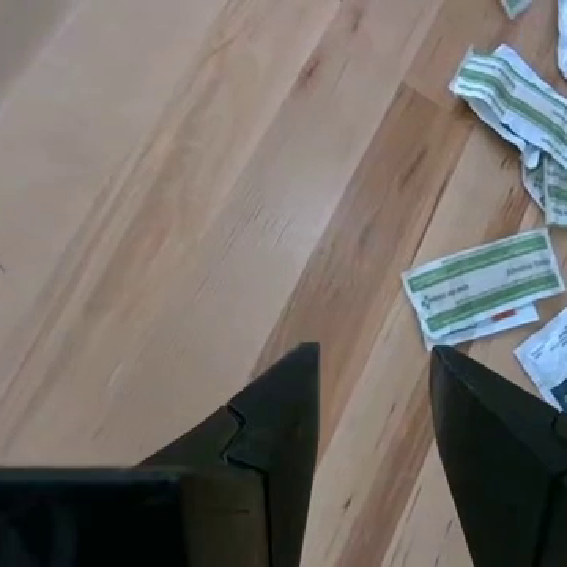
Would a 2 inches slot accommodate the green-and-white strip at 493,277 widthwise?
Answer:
Yes
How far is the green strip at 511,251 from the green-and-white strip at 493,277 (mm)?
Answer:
17 millimeters
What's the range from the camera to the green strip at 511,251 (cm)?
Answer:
25.2 centimeters
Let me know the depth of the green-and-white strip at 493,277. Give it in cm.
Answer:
24.8 centimeters
